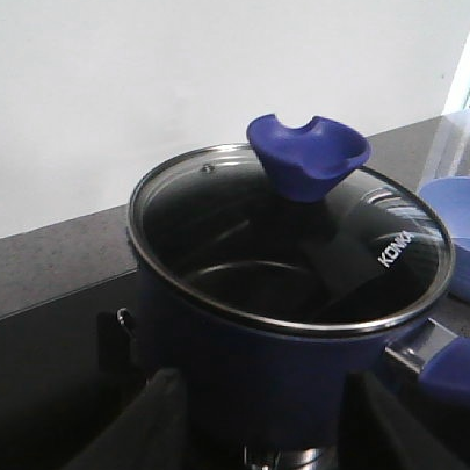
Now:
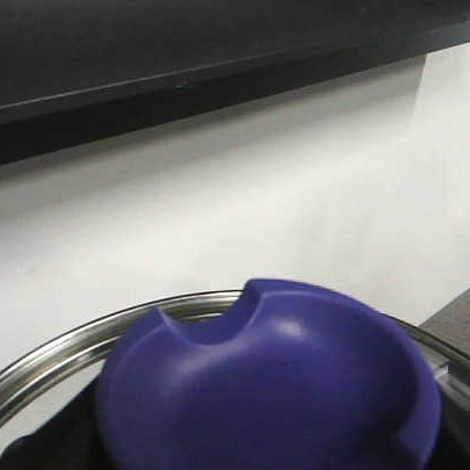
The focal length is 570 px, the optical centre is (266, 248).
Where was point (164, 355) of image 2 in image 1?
moved
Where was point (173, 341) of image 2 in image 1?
moved
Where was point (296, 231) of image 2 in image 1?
[106, 13]
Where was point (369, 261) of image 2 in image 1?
[196, 79]
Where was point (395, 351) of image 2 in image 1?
moved
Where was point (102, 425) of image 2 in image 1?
on the gripper
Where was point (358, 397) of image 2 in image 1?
moved
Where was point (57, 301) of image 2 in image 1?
out of view
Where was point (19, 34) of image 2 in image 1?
out of view
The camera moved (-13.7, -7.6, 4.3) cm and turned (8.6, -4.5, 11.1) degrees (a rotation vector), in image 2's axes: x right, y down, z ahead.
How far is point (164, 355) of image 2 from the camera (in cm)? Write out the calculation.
Same point in image 1: it moved, so can't triangulate
Estimated depth ≈ 11.3 cm
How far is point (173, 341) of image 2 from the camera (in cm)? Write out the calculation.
Same point in image 1: it moved, so can't triangulate
Estimated depth ≈ 11.5 cm
